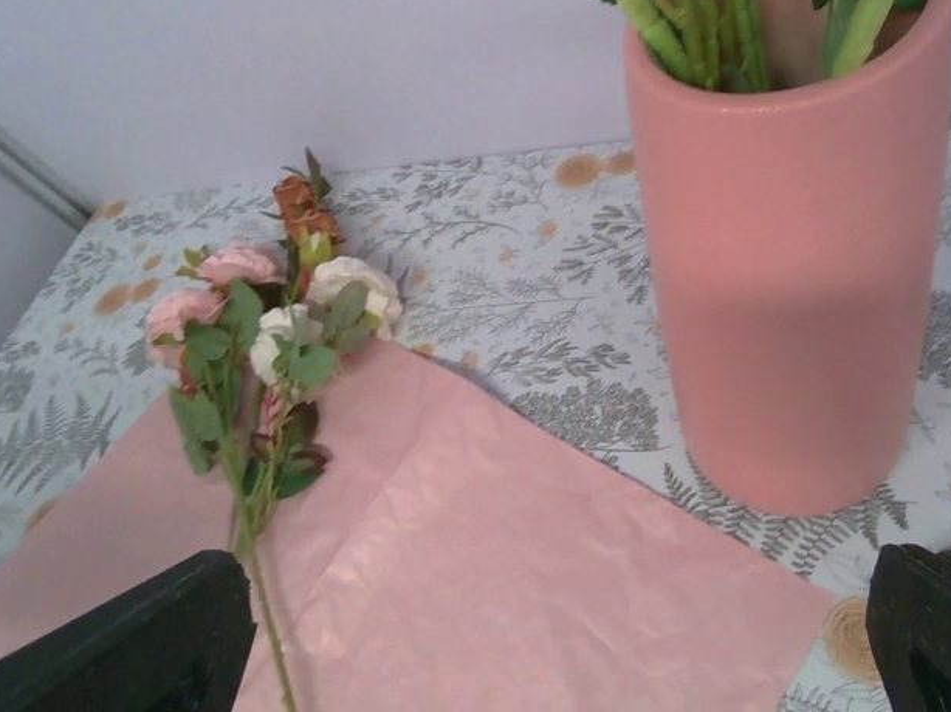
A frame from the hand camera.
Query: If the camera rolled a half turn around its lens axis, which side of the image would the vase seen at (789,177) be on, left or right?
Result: Left
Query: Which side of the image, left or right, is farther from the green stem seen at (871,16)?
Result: Left
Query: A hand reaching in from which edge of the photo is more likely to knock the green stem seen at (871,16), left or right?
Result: Right
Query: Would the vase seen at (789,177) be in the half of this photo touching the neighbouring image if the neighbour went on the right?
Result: Yes
